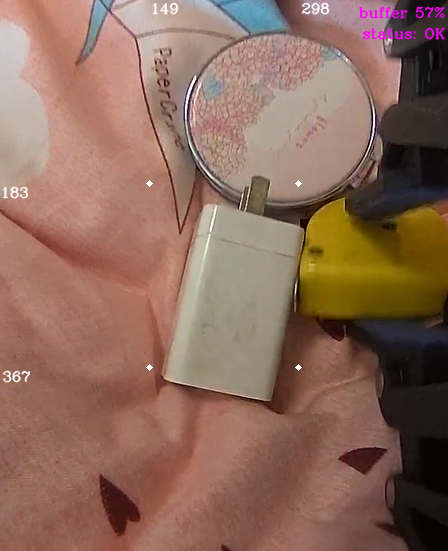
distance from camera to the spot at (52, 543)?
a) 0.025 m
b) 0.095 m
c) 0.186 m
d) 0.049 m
b) 0.095 m
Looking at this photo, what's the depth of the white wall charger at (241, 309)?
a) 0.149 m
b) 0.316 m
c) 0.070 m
a) 0.149 m
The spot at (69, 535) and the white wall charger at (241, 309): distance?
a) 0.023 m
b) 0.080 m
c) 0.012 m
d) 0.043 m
b) 0.080 m
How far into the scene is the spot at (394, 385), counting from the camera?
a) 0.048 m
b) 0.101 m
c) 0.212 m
b) 0.101 m
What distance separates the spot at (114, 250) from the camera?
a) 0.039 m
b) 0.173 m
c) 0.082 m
b) 0.173 m
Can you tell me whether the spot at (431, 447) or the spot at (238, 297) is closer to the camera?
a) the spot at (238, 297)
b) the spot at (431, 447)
b) the spot at (431, 447)
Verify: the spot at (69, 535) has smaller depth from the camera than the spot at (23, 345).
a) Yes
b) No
a) Yes
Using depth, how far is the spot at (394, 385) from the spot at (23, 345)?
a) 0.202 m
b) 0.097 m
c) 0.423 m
b) 0.097 m
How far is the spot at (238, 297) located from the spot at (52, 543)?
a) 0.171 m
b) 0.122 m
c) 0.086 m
c) 0.086 m
